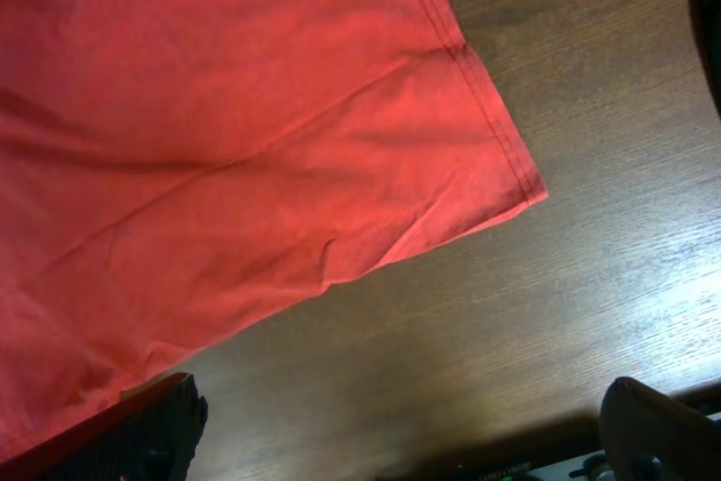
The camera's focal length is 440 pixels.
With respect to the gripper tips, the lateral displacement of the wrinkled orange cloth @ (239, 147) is 0.12 m left.
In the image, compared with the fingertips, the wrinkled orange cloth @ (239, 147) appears higher.
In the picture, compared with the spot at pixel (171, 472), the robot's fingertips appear higher.
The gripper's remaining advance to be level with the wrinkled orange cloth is 0.25 m.
